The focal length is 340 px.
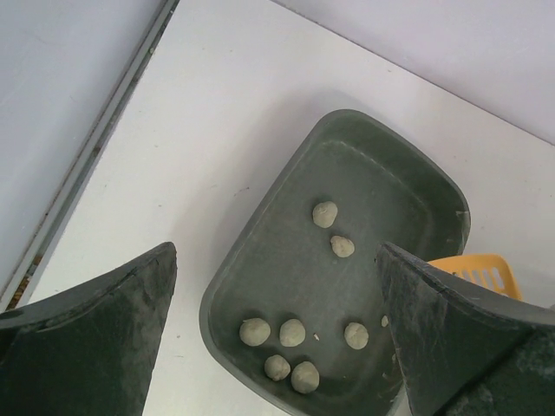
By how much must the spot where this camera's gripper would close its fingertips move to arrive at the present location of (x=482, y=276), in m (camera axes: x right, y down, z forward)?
(0.181, 0.041, 0.146)

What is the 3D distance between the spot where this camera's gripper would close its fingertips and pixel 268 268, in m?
0.28

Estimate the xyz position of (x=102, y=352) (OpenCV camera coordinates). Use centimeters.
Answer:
(-4.6, 3.8, 8.7)

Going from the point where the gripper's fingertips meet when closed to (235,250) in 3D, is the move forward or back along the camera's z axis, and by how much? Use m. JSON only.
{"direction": "forward", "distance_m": 0.212}

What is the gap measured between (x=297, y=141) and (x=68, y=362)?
0.43 m

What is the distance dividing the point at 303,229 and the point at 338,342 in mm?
153

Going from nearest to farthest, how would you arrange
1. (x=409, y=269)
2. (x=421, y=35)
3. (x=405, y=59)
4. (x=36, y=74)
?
1. (x=409, y=269)
2. (x=36, y=74)
3. (x=421, y=35)
4. (x=405, y=59)

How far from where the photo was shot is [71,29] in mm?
309

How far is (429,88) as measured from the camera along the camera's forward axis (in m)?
0.56

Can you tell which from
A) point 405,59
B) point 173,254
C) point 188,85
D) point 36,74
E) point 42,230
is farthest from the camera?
point 405,59

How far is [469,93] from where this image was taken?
1.877ft

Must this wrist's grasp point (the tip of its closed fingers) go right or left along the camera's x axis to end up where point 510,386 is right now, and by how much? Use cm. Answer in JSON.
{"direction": "right", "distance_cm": 4.7}

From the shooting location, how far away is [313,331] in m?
0.43

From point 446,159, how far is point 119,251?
499mm

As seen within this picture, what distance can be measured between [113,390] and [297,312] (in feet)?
1.15

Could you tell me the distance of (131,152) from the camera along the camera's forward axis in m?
0.41

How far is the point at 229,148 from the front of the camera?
17.64 inches

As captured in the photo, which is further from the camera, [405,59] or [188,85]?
[405,59]

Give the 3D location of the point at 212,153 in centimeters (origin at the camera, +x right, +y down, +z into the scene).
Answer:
(-8.8, -7.2, 44.1)

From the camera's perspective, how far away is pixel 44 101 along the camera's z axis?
1.028ft

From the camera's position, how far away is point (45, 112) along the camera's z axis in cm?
32.2

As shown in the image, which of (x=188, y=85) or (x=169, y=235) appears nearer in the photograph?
(x=169, y=235)

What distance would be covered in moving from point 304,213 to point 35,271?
32.1cm

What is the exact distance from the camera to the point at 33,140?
0.32m

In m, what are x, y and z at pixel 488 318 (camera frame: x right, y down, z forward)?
(0.044, 0.023, 0.070)

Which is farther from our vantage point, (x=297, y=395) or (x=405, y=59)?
(x=405, y=59)

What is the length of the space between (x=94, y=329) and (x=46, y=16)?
0.985 feet
